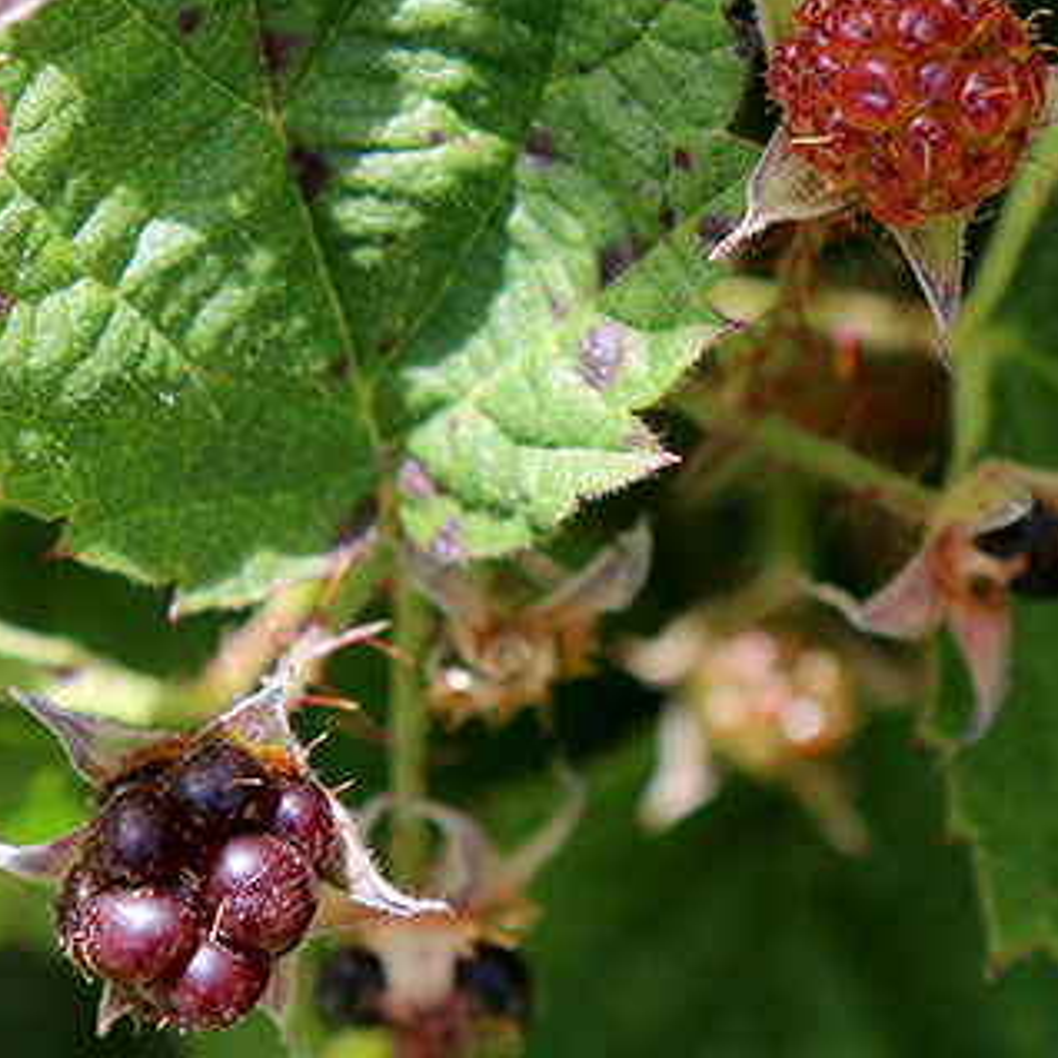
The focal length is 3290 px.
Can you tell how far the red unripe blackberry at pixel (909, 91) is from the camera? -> The z-distance from the camera to the red unripe blackberry at pixel (909, 91) is 14.0 cm.
